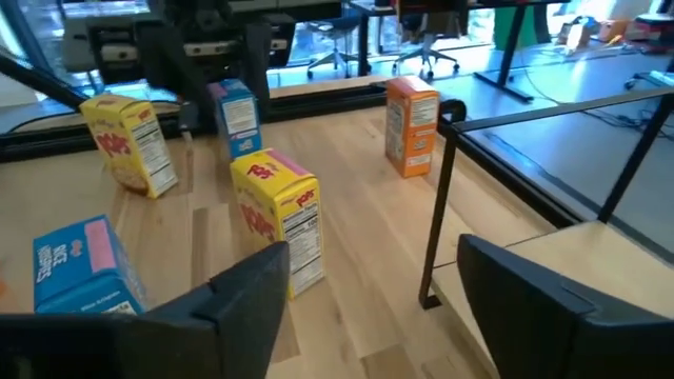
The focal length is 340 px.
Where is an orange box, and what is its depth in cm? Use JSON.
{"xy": [413, 98], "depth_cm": 42.1}
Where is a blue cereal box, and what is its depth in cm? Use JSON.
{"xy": [237, 116], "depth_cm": 43.3}
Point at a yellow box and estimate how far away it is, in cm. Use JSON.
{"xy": [120, 116], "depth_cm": 38.5}
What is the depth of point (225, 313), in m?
0.062
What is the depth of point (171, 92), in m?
0.315
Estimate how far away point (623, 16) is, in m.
4.033
